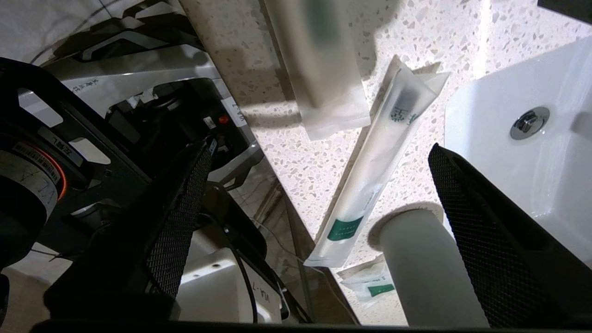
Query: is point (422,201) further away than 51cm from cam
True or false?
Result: false
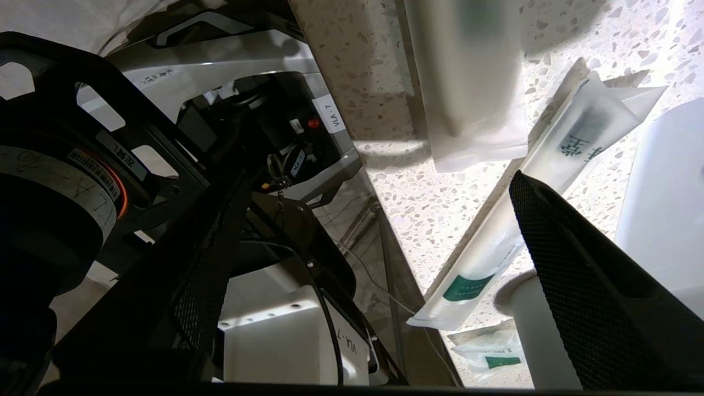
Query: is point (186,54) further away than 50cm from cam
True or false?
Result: true
